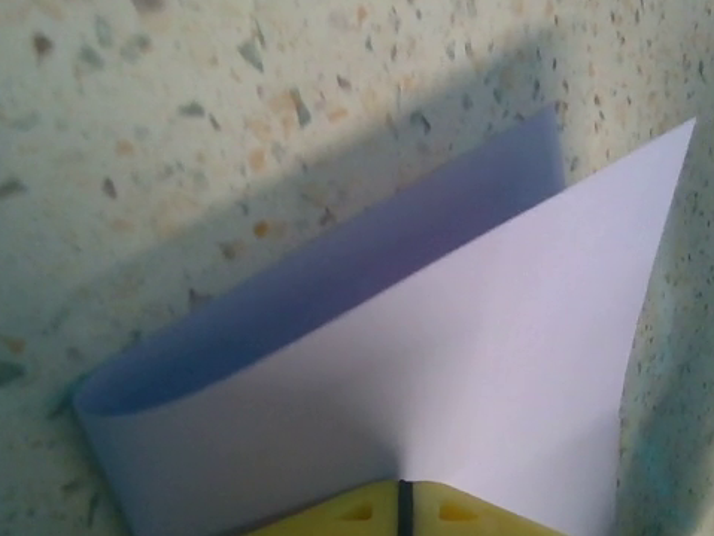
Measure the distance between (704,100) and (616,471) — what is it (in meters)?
0.11

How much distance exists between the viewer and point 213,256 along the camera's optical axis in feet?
0.23

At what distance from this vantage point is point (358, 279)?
8.4cm

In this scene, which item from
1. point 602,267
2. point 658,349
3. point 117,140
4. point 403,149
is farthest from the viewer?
point 658,349

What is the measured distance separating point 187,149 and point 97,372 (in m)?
0.03

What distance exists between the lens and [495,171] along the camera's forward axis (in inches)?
4.05

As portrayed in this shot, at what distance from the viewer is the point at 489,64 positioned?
9.9 centimetres

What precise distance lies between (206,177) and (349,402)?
0.121ft

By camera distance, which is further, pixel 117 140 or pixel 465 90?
pixel 465 90

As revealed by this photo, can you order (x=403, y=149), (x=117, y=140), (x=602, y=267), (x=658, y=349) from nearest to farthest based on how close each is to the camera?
(x=117, y=140), (x=403, y=149), (x=602, y=267), (x=658, y=349)

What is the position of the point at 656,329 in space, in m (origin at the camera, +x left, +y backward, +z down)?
(-0.085, -0.158, 0.017)

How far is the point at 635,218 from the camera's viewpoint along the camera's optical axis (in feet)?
0.42

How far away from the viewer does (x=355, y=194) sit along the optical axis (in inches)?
3.29

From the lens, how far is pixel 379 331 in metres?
0.09

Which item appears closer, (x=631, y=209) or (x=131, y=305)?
(x=131, y=305)

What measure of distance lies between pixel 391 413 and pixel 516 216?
0.133 feet

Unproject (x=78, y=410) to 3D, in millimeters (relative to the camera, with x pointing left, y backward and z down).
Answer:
(30, -63, 15)

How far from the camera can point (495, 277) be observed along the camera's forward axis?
0.324ft

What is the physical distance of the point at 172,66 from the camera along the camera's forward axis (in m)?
0.07

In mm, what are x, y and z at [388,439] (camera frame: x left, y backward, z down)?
(-5, -90, 27)

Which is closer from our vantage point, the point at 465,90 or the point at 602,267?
the point at 465,90

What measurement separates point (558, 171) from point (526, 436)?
0.180ft

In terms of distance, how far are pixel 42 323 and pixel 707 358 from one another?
20.1 centimetres
